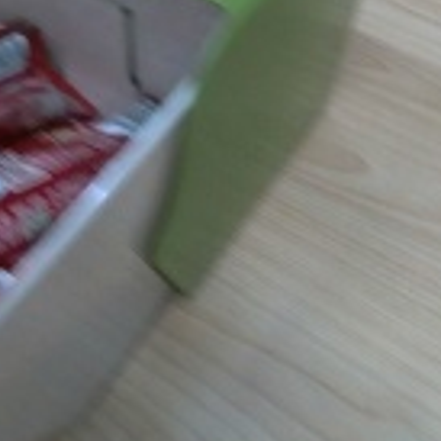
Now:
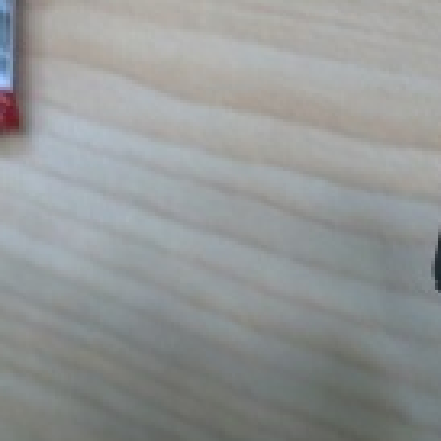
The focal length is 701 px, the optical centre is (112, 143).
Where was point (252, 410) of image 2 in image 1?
out of view
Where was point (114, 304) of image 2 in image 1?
out of view
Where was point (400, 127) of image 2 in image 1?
out of view
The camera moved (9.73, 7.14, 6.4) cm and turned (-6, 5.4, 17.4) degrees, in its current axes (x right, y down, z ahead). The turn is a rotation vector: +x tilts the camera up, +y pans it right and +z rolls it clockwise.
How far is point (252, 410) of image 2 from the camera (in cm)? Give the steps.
In image 1: out of view, so can't triangulate
Estimated depth ≈ 11.5 cm
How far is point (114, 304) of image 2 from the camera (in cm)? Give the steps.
In image 1: out of view, so can't triangulate
Estimated depth ≈ 12.8 cm
